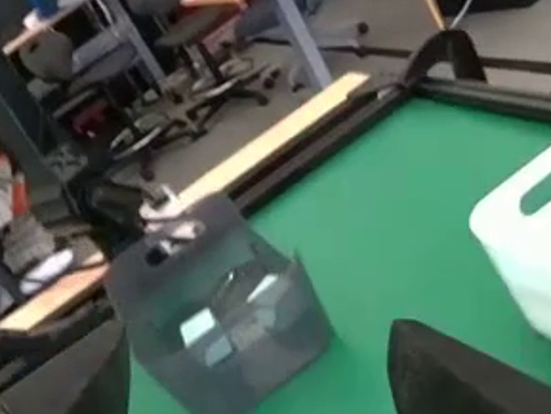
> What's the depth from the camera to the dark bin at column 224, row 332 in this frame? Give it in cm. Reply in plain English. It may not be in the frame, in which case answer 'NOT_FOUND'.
The dark bin at column 224, row 332 lies at roughly 41.0cm from the camera.
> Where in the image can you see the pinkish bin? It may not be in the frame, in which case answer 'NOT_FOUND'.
NOT_FOUND
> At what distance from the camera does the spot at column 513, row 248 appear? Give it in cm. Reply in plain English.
The picture puts the spot at column 513, row 248 at a depth of 34.0cm.
